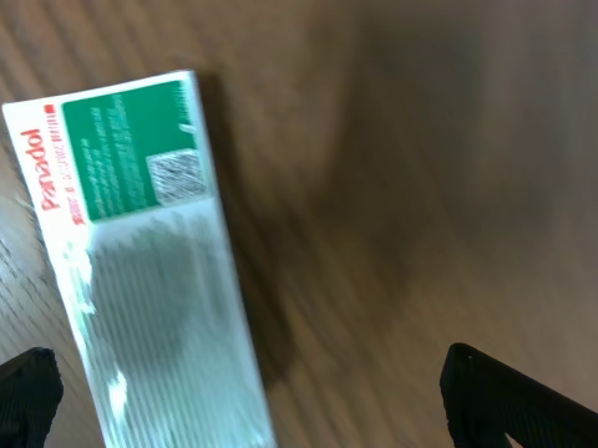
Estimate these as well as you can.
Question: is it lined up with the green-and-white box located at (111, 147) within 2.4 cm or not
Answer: No.

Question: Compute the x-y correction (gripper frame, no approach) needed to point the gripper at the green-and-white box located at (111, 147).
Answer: Left 3.4 cm / up 4.3 cm.

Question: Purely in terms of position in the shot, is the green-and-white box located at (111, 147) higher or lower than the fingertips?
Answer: Higher.

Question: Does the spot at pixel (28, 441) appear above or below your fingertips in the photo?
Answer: Below.

